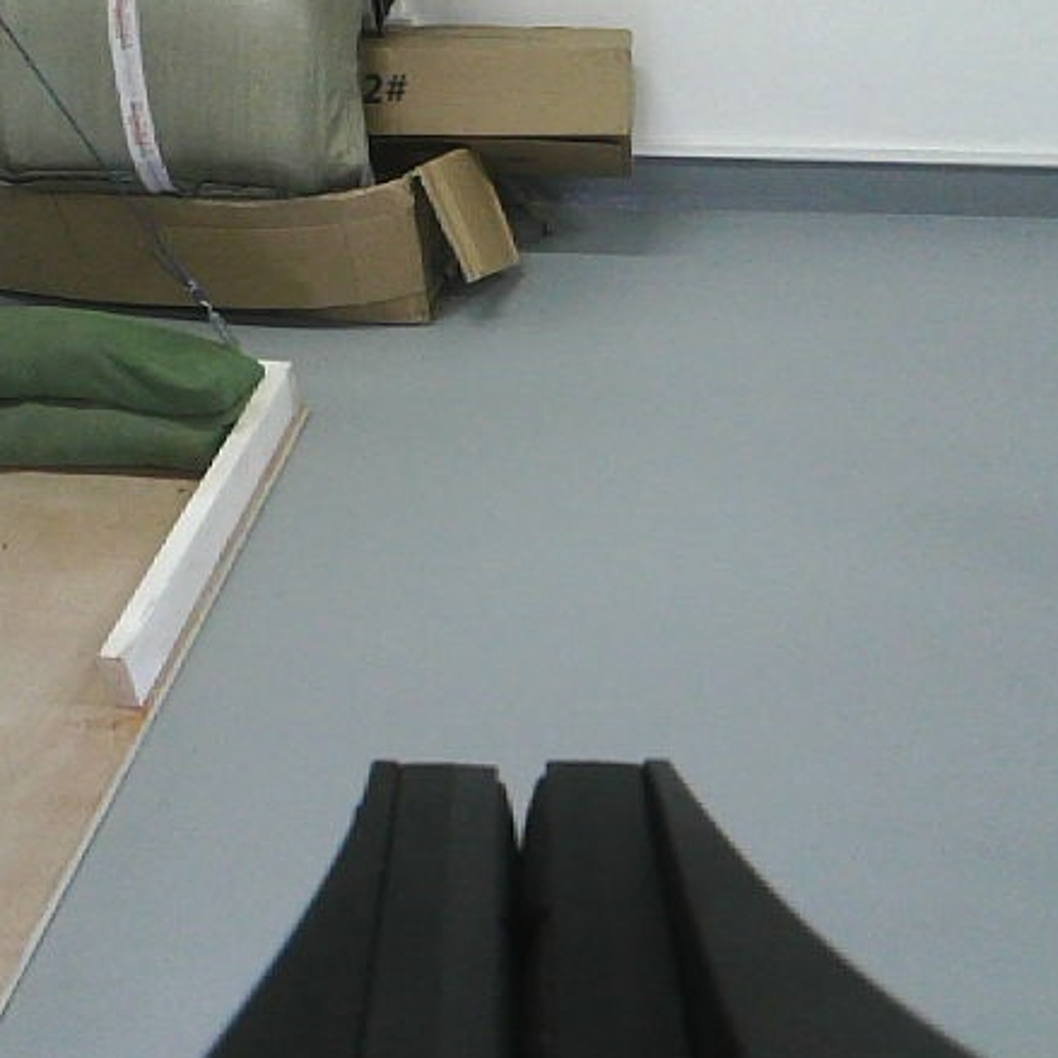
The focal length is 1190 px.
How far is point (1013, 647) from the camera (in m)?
1.439
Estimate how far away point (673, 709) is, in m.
1.360
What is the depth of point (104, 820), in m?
1.247
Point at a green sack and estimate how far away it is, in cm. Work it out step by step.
Position in the image: (15, 353)
Opposite edges: (78, 400), (85, 311)
Apparent span = sqrt((85 - 78)**2 + (400 - 311)**2) = 89 px
Actual span ~ 12.8 cm
Depth = focal length * actual span / apparent span = 1190 * 12.8 / 89 = 171.1 cm
